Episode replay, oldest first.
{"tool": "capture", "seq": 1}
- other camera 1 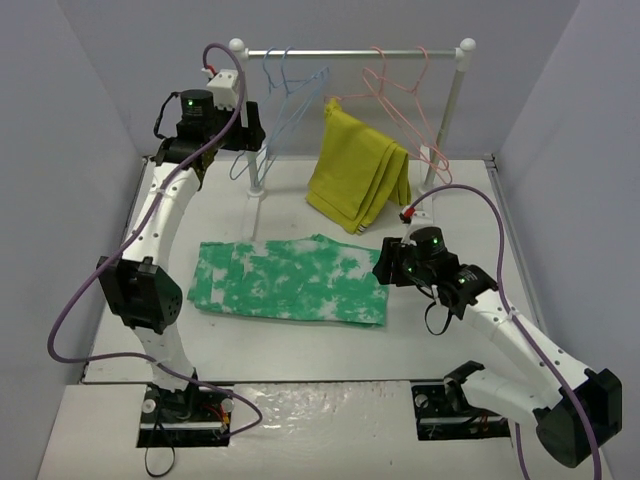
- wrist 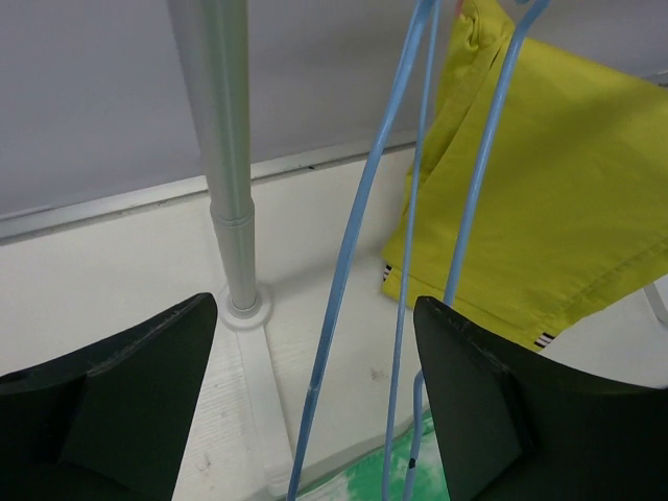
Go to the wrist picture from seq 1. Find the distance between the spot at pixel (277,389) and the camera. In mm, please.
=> About 412 mm
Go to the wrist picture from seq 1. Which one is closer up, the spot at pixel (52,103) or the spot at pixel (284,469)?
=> The spot at pixel (52,103)
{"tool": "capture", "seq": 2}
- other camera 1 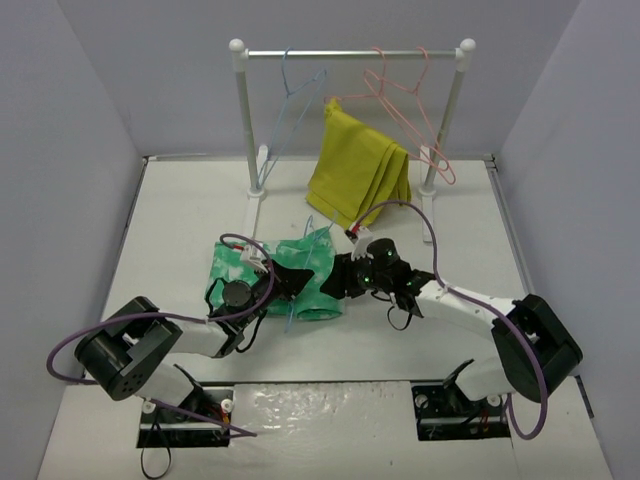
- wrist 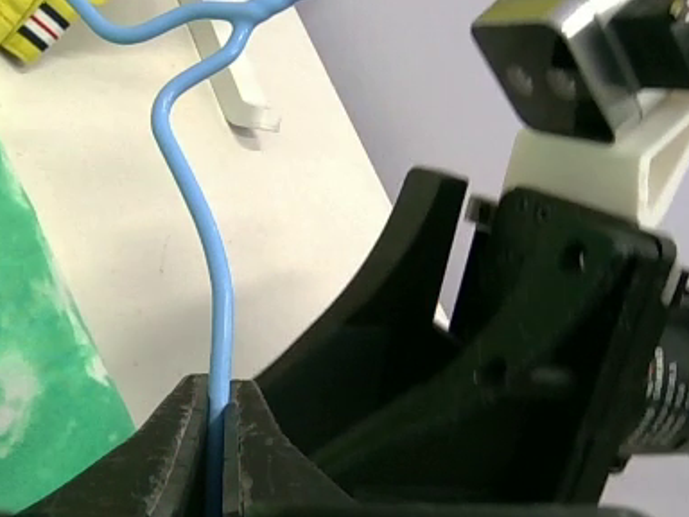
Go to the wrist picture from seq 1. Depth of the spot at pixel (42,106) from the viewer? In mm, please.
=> About 332 mm
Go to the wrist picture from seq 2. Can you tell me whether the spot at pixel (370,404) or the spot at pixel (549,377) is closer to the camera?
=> The spot at pixel (549,377)
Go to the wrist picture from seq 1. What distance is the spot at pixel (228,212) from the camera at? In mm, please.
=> About 197 mm
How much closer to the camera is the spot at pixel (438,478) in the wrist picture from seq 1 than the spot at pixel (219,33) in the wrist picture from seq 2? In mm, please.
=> 98 mm
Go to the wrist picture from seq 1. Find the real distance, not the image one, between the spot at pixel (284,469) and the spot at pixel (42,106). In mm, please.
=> About 385 mm
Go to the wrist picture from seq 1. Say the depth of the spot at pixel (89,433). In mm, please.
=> About 73 mm
